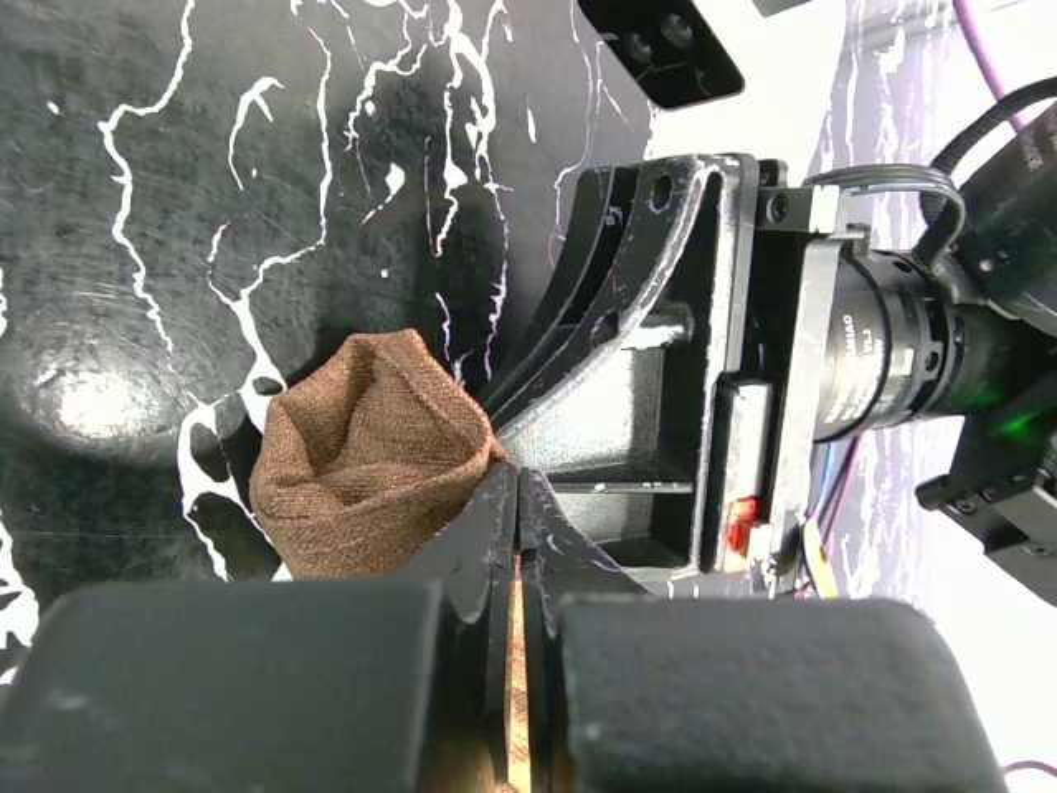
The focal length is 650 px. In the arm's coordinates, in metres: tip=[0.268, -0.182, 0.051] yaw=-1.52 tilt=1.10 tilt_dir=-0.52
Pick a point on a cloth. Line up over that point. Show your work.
Cloth: at (375, 450)
Where the gripper would land: (407, 467)
Gap right in the image ≈ -0.023 m
Gap up in the image ≈ 0.008 m
Image right, in the arm's axes = (cos(yaw), sin(yaw)) = (cos(-1.52), sin(-1.52)) = (0.051, -0.999)
Image up, in the arm's axes = (-sin(yaw), cos(yaw)) = (0.999, 0.051)
Move = gap right × image right + gap up × image up = -0.023 × (0.051, -0.999) + 0.008 × (0.999, 0.051) = (0.007, 0.023) m
Goal = tip + move = (0.268, -0.182) + (0.007, 0.023) = (0.275, -0.159) m
Length of the move = √(0.007² + 0.023²) = 0.024 m
Lined up already (within 0.02 m)? 0.024 ≥ 0.02, so no
